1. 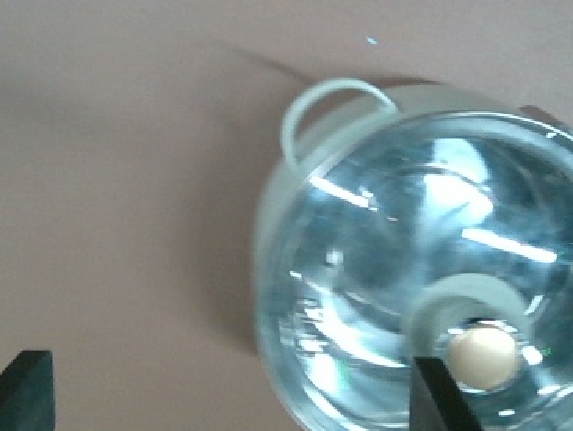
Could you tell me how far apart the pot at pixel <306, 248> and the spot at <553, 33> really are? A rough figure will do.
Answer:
10 inches
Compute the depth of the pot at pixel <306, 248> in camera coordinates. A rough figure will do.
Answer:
15 inches
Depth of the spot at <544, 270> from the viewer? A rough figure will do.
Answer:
17 inches
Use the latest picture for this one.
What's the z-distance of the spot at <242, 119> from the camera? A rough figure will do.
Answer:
19 inches
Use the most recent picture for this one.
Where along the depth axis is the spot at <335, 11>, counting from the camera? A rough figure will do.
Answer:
18 inches
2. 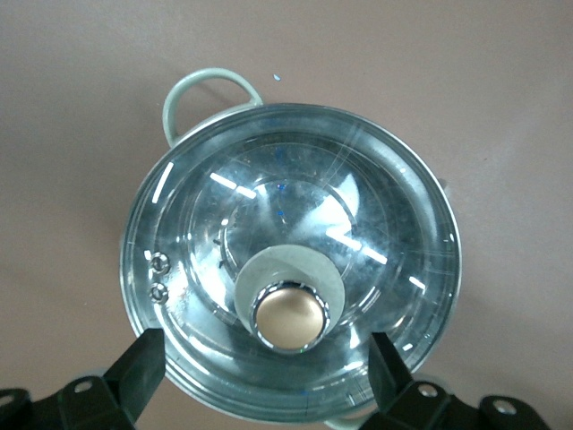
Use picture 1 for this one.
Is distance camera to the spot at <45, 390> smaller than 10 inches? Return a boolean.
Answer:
true
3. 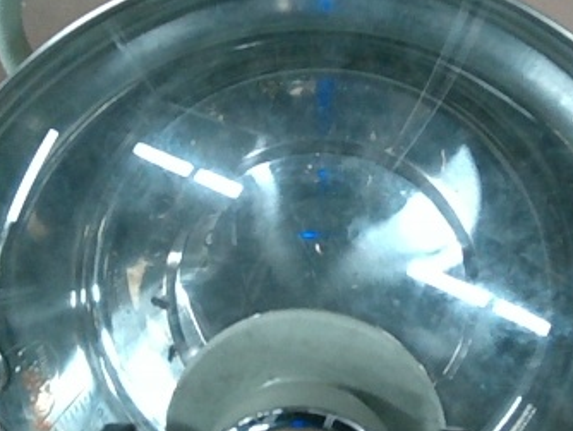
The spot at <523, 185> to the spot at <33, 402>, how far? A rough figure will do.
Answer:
7 inches
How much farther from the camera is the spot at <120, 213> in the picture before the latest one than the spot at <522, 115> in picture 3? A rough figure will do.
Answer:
7 inches
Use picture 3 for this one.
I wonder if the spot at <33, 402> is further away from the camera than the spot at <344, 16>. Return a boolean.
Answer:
true
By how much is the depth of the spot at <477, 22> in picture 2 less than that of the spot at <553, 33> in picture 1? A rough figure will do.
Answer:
5 inches
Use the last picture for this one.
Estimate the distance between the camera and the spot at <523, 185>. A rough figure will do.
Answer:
8 inches
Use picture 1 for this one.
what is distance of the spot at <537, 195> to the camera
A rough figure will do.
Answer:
16 inches
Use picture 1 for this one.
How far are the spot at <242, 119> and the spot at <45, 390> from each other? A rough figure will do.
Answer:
14 inches
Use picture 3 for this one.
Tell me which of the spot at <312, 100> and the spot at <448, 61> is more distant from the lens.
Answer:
the spot at <312, 100>
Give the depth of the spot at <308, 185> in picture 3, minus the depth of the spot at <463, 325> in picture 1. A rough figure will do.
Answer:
-3 inches
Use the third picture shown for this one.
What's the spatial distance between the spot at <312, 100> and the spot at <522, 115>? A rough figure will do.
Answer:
3 inches
